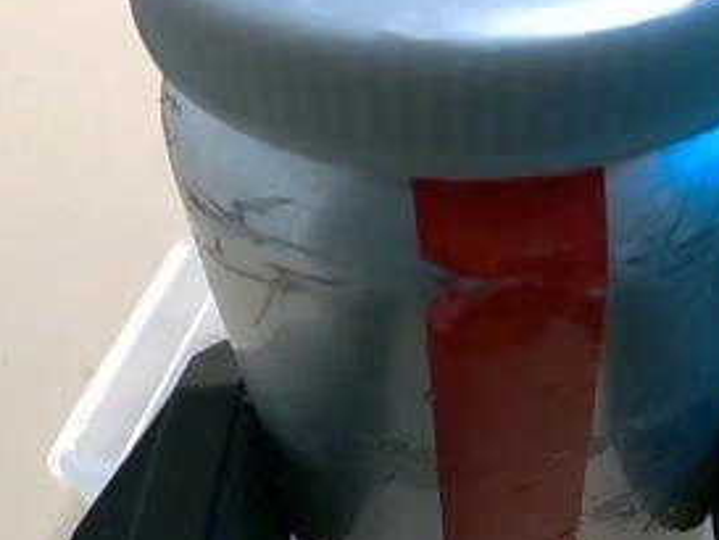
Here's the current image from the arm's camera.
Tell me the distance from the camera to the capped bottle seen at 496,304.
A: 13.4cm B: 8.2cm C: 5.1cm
B
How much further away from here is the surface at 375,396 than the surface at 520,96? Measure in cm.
2.5cm.
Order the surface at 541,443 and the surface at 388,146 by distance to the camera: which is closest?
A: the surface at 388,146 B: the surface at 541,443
A
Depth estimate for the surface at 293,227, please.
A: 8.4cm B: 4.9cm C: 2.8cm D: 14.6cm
A
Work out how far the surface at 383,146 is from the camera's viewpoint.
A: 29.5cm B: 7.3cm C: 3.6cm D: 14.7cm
B
